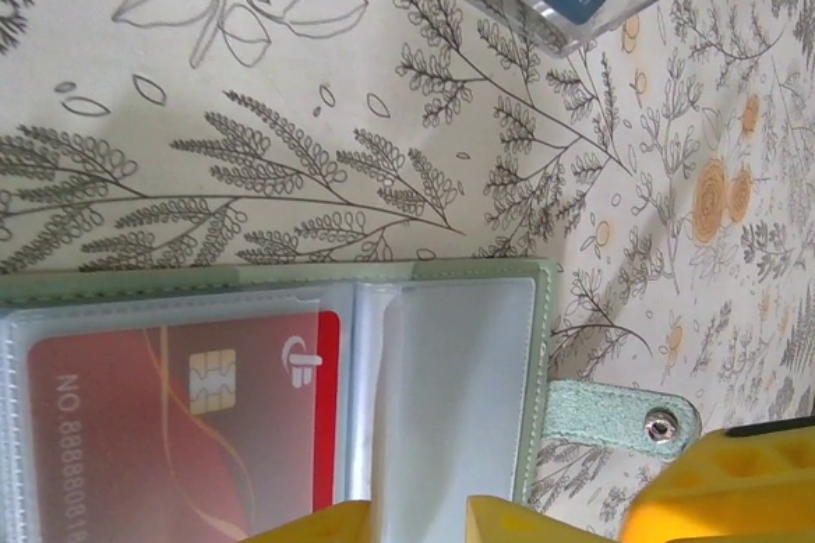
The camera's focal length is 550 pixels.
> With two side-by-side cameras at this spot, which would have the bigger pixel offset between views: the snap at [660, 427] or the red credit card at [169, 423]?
the red credit card
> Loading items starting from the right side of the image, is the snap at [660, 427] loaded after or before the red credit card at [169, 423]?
before
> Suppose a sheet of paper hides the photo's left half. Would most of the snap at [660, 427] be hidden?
no
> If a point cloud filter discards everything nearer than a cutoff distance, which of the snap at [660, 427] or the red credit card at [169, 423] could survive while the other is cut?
the snap
